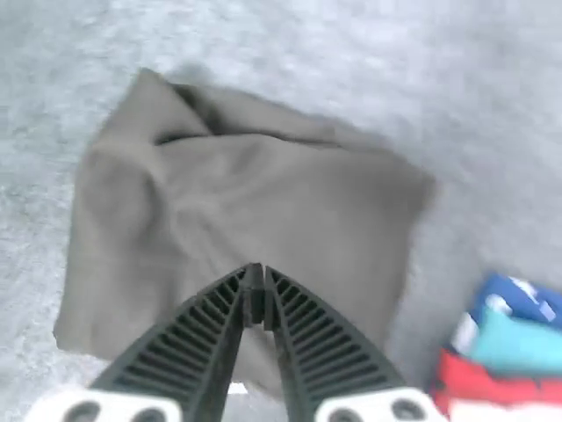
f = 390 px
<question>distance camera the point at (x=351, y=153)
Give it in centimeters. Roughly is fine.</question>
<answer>23 centimeters, roughly.</answer>
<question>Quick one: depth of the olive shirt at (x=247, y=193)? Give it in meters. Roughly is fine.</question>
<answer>0.23 meters, roughly.</answer>
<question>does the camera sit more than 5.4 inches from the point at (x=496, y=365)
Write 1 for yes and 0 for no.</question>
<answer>1</answer>
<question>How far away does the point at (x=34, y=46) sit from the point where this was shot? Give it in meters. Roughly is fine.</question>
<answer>Looks like 0.21 meters.</answer>
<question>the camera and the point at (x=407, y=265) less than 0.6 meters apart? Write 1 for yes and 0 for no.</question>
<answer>1</answer>
